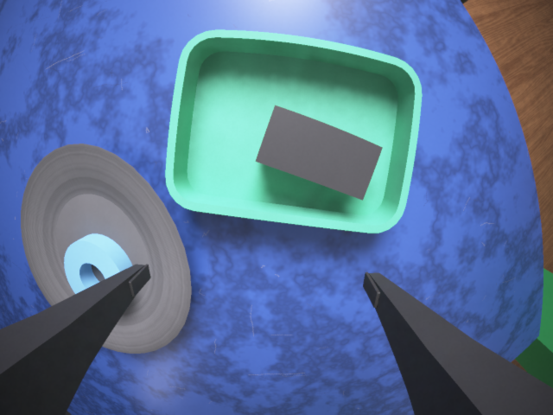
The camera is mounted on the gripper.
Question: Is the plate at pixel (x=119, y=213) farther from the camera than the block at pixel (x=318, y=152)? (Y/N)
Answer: Y.

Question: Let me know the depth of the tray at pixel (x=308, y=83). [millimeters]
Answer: The camera is 166 millimeters from the tray at pixel (x=308, y=83).

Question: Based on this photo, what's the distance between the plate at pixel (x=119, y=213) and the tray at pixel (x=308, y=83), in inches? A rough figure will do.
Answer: Close to 7 inches.

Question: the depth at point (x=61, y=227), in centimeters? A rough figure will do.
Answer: About 19 centimeters from the camera.

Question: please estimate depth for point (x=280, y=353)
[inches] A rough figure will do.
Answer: I'd estimate 9 inches.

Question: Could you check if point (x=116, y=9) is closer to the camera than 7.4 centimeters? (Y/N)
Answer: N.

